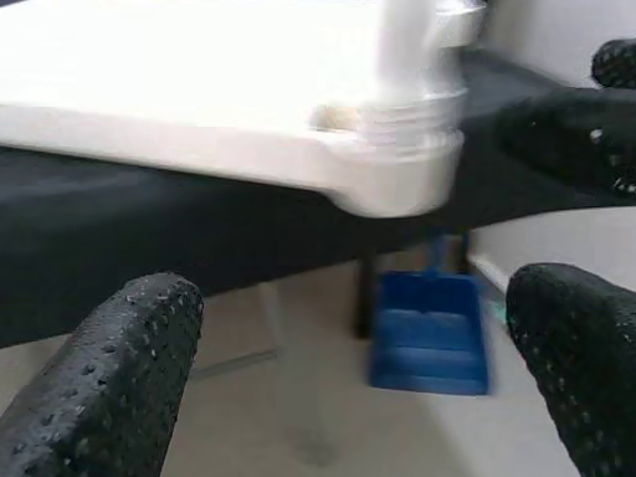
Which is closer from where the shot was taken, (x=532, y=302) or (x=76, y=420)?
(x=76, y=420)

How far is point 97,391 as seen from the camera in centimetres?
6.2

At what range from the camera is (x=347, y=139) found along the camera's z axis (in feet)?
0.832

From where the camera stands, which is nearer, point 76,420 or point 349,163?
point 76,420

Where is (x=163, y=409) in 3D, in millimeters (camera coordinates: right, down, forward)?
(-24, 26, 78)

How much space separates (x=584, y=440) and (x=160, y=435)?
0.064 m

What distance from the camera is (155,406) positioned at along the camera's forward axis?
75 millimetres

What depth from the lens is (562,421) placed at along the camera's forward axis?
8.2 cm

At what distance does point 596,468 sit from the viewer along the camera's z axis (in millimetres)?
73

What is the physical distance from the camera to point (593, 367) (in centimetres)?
7.5

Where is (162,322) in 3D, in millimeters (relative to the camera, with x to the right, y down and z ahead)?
(-25, 13, 81)

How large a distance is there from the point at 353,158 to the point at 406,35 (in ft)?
0.210

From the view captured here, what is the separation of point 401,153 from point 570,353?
0.568 ft

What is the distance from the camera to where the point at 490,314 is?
1.226 metres

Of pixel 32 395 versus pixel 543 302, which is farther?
pixel 543 302

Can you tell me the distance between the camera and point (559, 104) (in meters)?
0.154

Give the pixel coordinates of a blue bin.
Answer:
(427, 334)

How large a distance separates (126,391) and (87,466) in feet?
0.034
